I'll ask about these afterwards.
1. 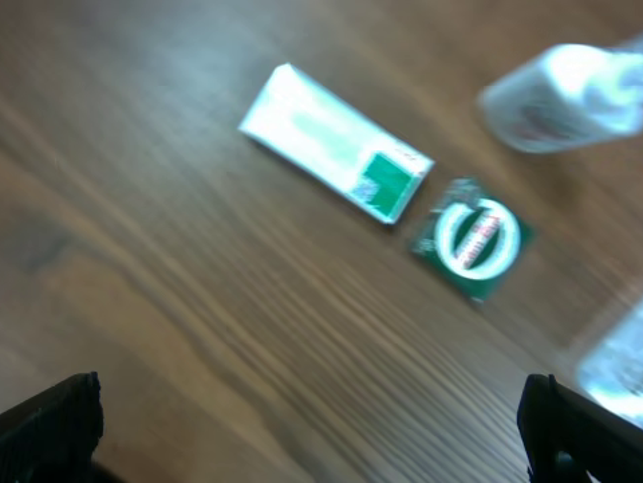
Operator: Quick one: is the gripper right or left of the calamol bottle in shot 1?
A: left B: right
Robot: A
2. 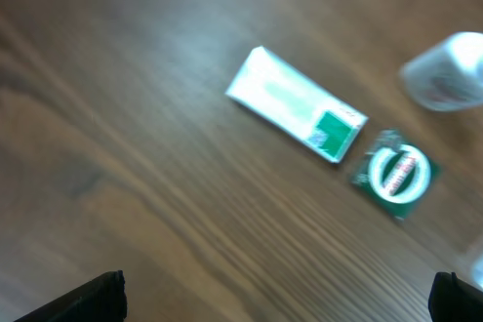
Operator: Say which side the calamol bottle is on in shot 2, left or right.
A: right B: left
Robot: A
